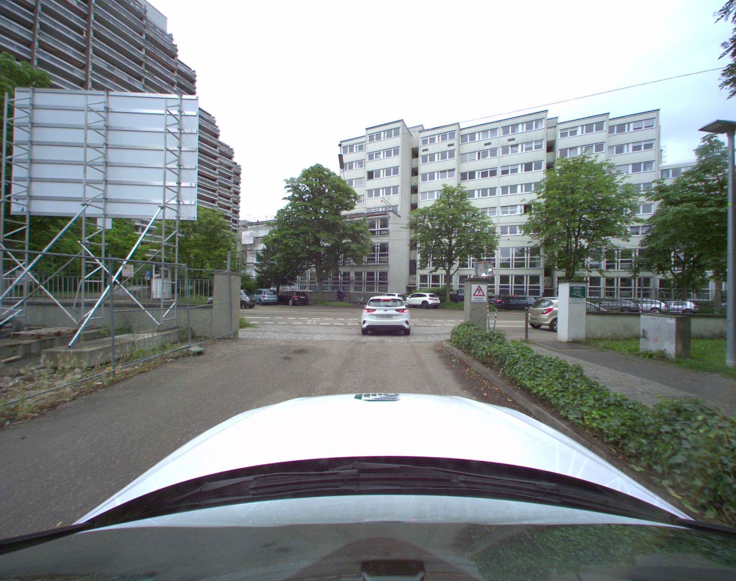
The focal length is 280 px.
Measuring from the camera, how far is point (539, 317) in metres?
12.4

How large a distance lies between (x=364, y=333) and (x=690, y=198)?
17.2 metres

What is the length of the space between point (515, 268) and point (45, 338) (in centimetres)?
4106

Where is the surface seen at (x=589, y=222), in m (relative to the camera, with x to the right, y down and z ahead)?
(23.79, -7.22, 30.35)

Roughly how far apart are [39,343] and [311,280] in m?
38.9

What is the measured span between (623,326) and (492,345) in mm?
6402

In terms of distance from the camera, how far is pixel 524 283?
3684 centimetres

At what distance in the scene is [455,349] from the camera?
21.4 ft

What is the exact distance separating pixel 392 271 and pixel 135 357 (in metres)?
31.6

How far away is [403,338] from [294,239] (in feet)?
62.7

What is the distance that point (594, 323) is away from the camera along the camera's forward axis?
27.5 ft

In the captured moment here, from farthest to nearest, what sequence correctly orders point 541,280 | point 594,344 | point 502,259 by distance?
point 502,259, point 541,280, point 594,344

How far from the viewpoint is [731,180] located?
205 inches

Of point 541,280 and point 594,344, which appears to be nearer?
point 594,344

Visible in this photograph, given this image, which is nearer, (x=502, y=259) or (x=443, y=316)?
(x=443, y=316)

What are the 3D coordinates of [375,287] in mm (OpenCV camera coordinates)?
(343, -206, 36513)

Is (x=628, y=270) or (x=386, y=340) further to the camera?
(x=628, y=270)

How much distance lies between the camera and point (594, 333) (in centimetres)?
839

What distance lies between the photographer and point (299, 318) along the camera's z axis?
1569 centimetres

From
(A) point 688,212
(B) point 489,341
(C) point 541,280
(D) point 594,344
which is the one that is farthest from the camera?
(C) point 541,280

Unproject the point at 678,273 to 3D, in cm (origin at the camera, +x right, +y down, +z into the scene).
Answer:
(3525, -177, 3183)

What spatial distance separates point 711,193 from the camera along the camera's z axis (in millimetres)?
13011

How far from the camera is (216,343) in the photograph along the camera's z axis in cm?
727
